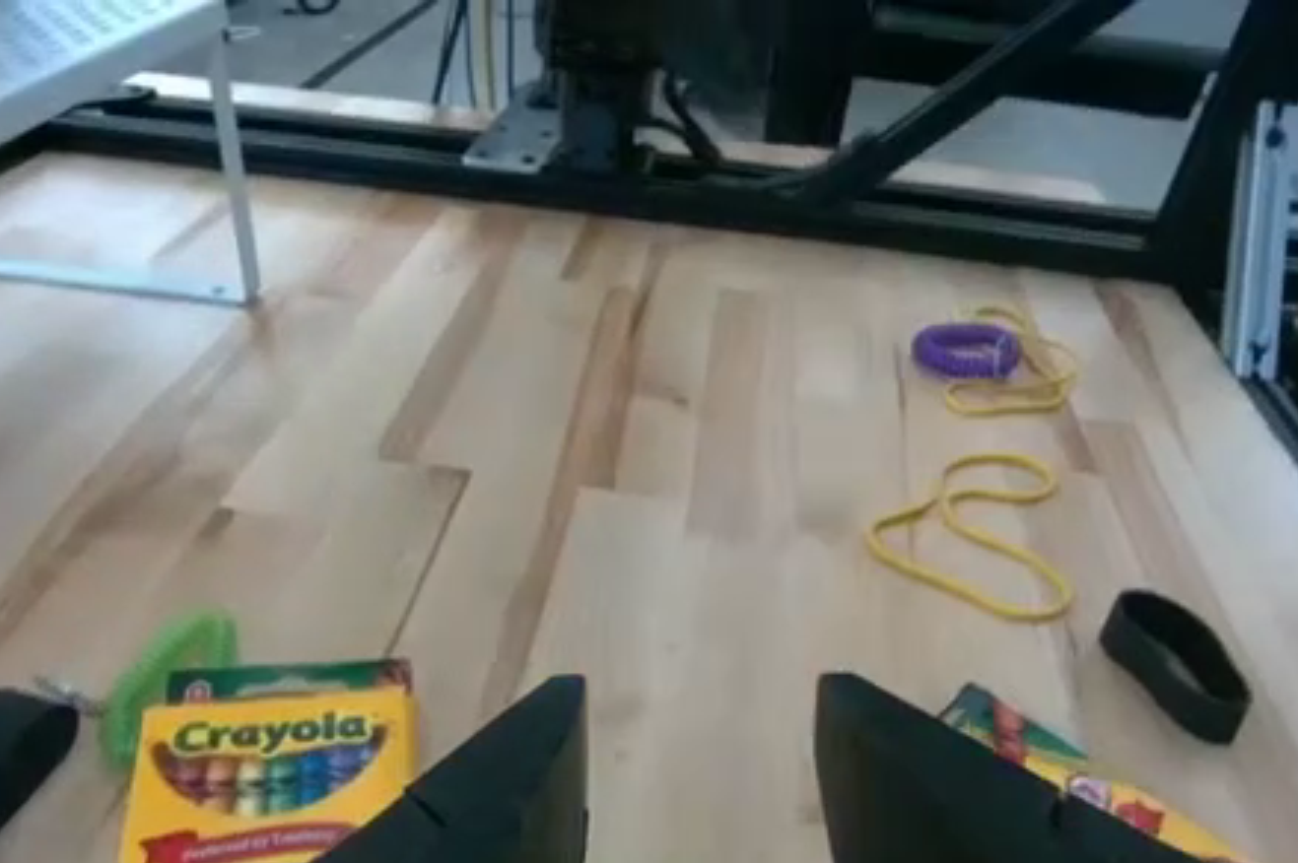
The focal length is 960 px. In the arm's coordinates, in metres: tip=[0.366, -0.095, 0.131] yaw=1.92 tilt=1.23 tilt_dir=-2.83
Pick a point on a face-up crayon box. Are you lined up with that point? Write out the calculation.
Face-up crayon box: pixel (270, 772)
Going straight down, the gripper lands: below the image
Gap right in the image ≈ -0.092 m
Gap up in the image ≈ 0.084 m
Image right, in the arm's axes = (cos(yaw), sin(yaw)) = (cos(1.92), sin(1.92)) = (-0.342, 0.940)
Image up, in the arm's axes = (-sin(yaw), cos(yaw)) = (-0.940, -0.342)
Move = gap right · image right + gap up · image up = -0.092 · (-0.342, 0.940) + 0.084 · (-0.940, -0.342) = (-0.047, -0.115) m
Goal = tip + move = (0.366, -0.095) + (-0.047, -0.115) = (0.319, -0.210) m
Length of the move = √((-0.047)² + (-0.115)²) = 0.124 m
Lined up (within 0.02 m)? 0.124 ≥ 0.02, so no
